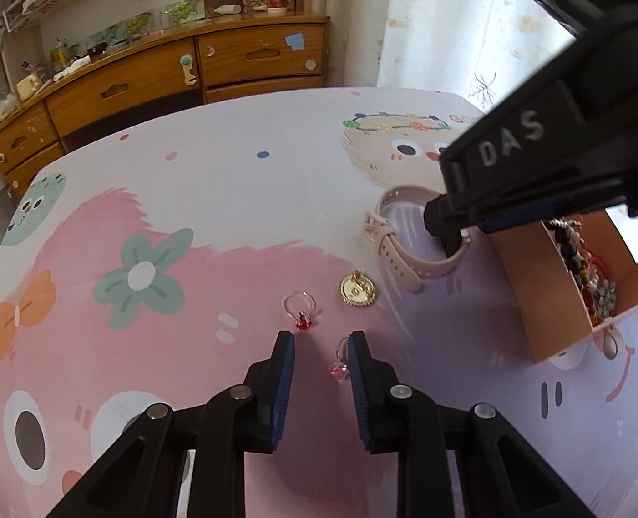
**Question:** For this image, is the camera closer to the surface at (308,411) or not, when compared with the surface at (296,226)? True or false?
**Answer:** True

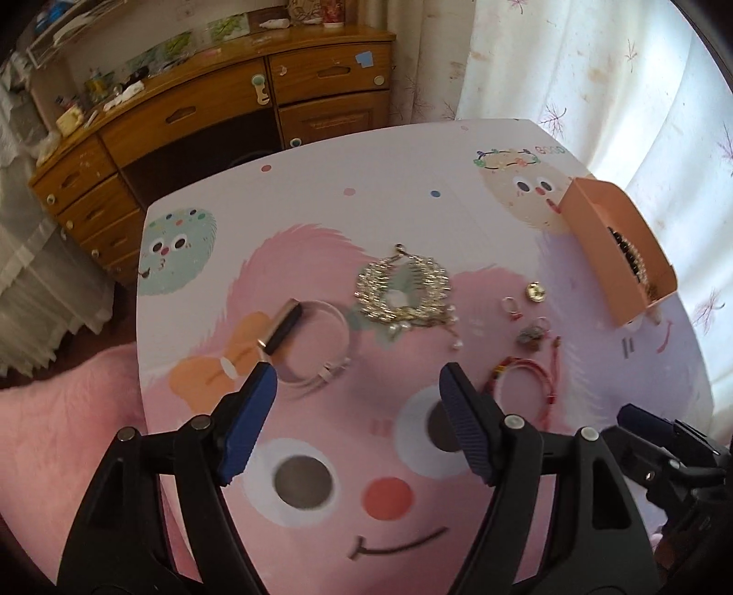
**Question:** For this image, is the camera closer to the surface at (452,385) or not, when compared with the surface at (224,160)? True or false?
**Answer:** True

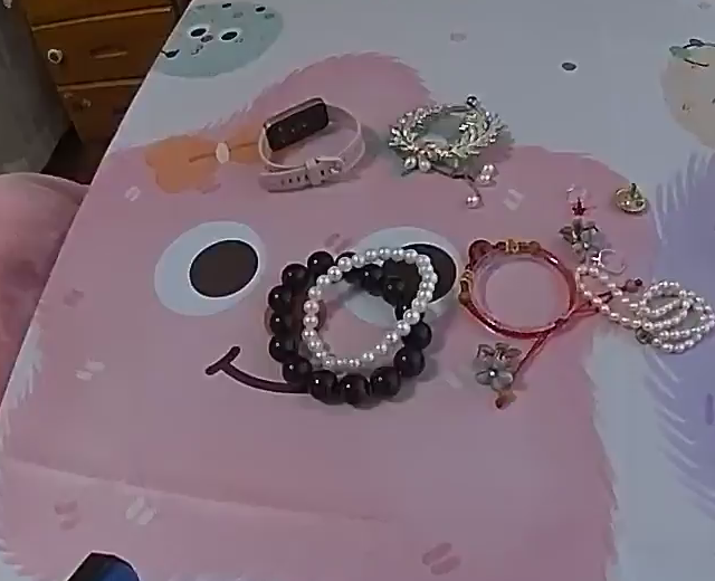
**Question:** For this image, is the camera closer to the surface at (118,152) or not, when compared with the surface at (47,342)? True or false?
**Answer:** False

